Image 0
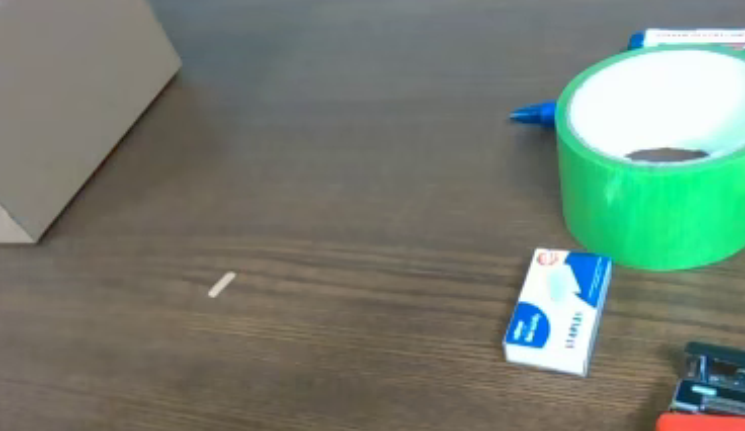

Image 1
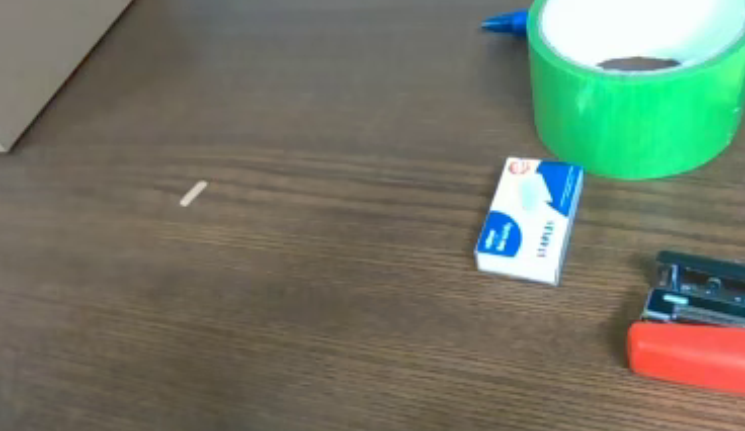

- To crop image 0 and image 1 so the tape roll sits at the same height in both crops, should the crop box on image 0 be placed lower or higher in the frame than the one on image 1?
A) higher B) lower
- B
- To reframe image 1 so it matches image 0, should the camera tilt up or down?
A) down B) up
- B
